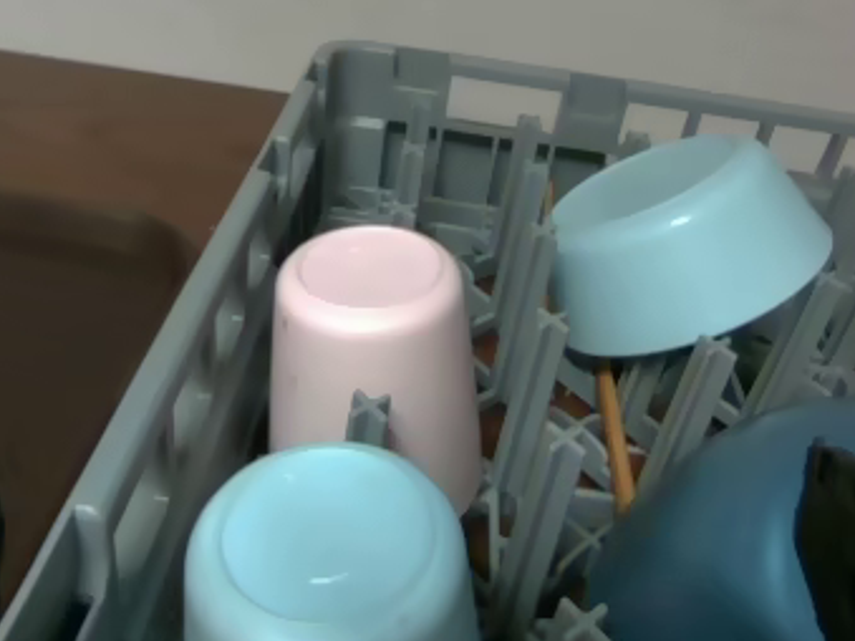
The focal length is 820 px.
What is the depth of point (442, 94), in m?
0.444
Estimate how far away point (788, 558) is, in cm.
18.7
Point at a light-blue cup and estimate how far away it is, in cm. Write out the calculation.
Location: (331, 553)
Edge pixels: (187, 560), (465, 560)
Span in pixels = 465 - 187 = 278 px
Actual span: about 5.5 cm
Depth = focal length * actual span / span in pixels = 820 * 5.5 / 278 = 16.2 cm
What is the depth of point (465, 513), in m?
0.281
